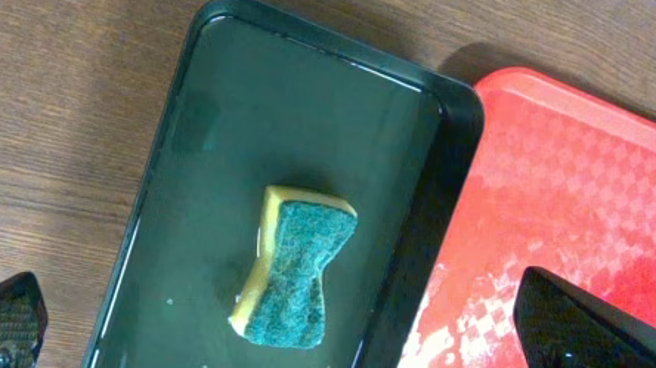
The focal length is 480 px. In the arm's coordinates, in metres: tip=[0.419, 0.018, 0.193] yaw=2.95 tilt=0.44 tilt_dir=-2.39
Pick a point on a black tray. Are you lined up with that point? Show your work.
Black tray: pixel (209, 113)
Going straight down, the gripper lands at: (192, 148)
Gap right in the picture ≈ 0.010 m
Gap up in the picture ≈ 0.021 m
Picture right, in the arm's axes = (cos(yaw), sin(yaw)) = (cos(2.95), sin(2.95)) = (-0.982, 0.190)
Picture up, in the arm's axes = (-sin(yaw), cos(yaw)) = (-0.190, -0.982)
Move = gap right × picture right + gap up × picture up = 0.010 × (-0.982, 0.190) + 0.021 × (-0.190, -0.982) = (-0.014, -0.019) m
New position = tip + move = (0.419, 0.018) + (-0.014, -0.019) = (0.405, -0.001) m
Distance to move = √((-0.014)² + (-0.019)²) = 0.024 m
Lined up (within 0.02 m)? 0.024 ≥ 0.02, so no
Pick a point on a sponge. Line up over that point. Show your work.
Sponge: pixel (290, 274)
Going straight down, the gripper lands at: (192, 148)
Gap right in the picture ≈ 0.055 m
Gap up in the picture ≈ -0.074 m
Picture right, in the arm's axes = (cos(yaw), sin(yaw)) = (cos(2.95), sin(2.95)) = (-0.982, 0.190)
Picture up, in the arm's axes = (-sin(yaw), cos(yaw)) = (-0.190, -0.982)
Move = gap right × picture right + gap up × picture up = 0.055 × (-0.982, 0.190) + (-0.074) × (-0.190, -0.982) = (-0.040, 0.083) m
New position = tip + move = (0.419, 0.018) + (-0.040, 0.083) = (0.379, 0.101) m
Distance to move = √((-0.040)² + 0.083²) = 0.092 m
Lined up already (within 0.02 m)? 0.092 ≥ 0.02, so no
